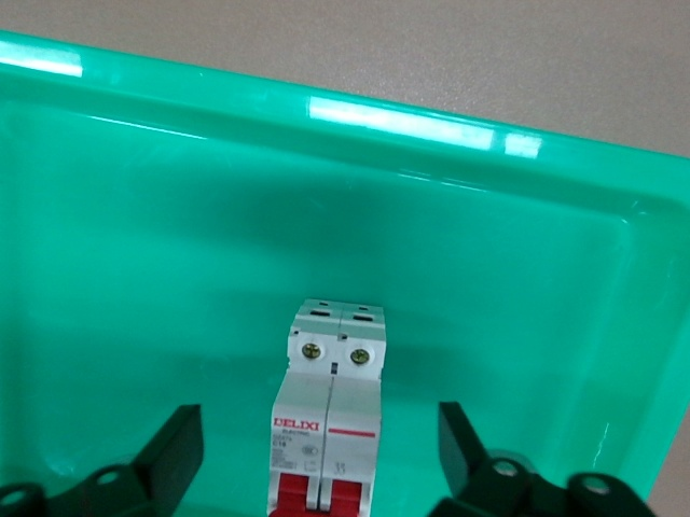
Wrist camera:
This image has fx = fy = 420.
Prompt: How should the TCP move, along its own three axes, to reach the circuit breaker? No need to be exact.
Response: right 0 cm, then up 2 cm, then back 3 cm

